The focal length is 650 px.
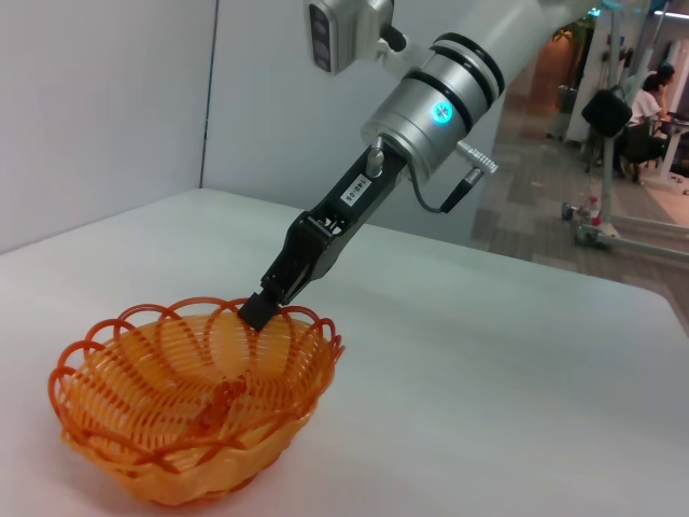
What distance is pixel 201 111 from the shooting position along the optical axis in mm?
802

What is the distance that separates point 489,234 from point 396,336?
3.096 metres

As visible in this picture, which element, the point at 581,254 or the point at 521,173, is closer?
the point at 581,254

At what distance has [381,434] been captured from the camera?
0.378 metres

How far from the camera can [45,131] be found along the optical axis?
1.818ft

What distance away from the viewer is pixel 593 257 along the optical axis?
11.097 feet

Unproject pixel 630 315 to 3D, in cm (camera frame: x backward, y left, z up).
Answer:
(-64.1, -28.4, -5.2)

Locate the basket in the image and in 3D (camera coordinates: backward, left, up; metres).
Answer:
(194, 403), at (-0.355, 0.077, -0.076)

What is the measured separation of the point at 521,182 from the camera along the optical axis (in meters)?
4.972

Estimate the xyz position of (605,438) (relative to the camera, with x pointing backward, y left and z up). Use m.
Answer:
(-0.413, -0.167, -0.111)

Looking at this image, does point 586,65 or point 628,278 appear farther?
point 586,65

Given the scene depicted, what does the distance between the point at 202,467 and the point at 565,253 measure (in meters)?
3.337

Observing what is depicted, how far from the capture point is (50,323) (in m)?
0.443

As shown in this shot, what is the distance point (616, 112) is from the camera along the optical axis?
3.752 m

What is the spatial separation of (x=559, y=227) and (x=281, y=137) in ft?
10.909

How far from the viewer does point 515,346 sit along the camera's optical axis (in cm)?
52.8

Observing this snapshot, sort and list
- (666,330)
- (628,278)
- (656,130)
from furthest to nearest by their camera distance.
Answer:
(656,130)
(628,278)
(666,330)

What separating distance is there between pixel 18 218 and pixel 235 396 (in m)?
0.303
